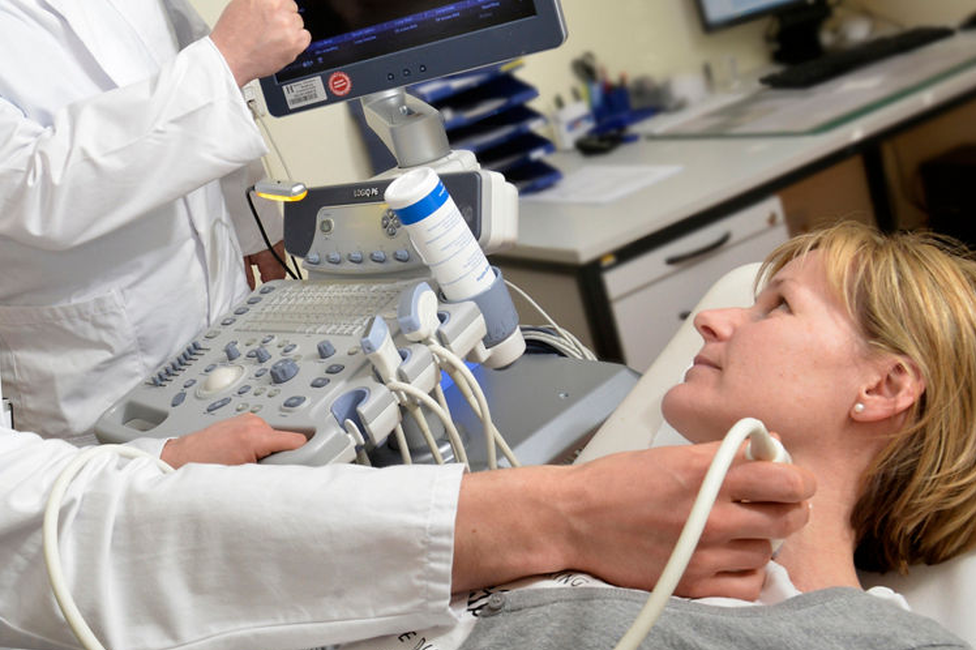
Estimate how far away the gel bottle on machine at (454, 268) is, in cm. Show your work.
Edge pixels: (402, 174), (517, 358)
Real span ≈ 22.2 cm
Apparent span = √((517 − 402)² + (358 − 174)²) = 217 px
Focal length ≈ 1170 px
Distance = focal length × real span ÷ apparent span = 1170 × 22.2 ÷ 217 = 119.7 cm
